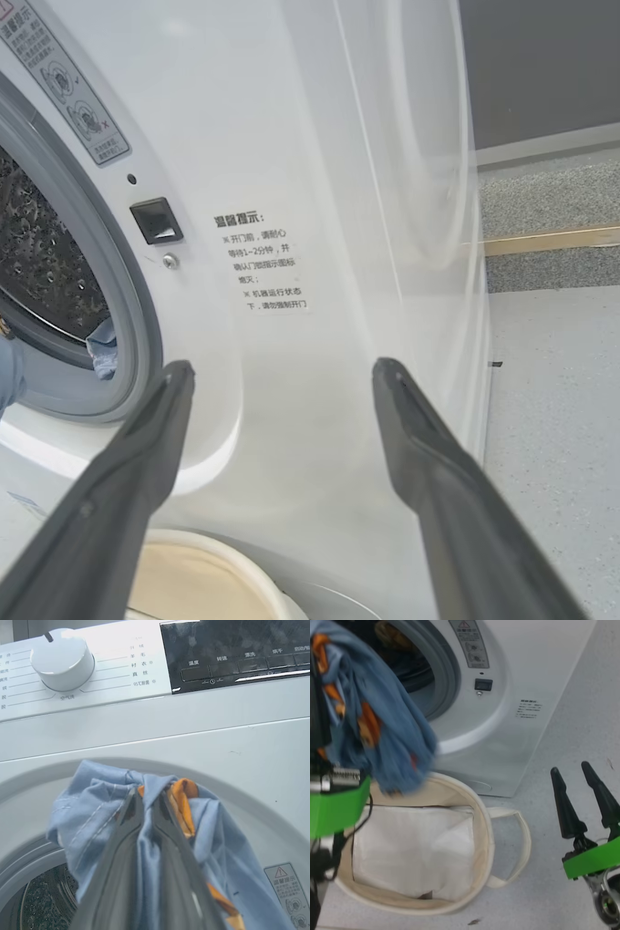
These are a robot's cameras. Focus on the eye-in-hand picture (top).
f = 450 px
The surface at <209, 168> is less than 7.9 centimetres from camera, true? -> no
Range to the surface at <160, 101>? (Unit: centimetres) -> I'd estimate 16.0 centimetres.
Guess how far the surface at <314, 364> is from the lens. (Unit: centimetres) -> 21.4 centimetres or so.
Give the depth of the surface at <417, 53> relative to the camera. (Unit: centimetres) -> It's about 28.4 centimetres away.
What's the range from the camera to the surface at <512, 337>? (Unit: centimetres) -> That's 76.2 centimetres.
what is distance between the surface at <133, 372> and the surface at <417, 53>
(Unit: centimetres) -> I'd say 28.2 centimetres.
